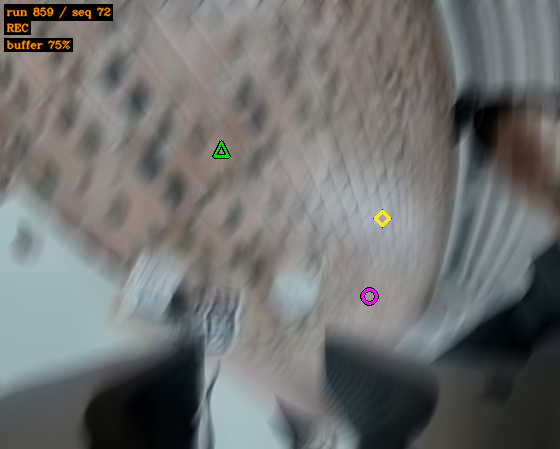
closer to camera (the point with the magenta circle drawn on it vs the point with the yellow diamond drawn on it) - The point with the yellow diamond drawn on it.
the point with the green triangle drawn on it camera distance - 40.7 cm.
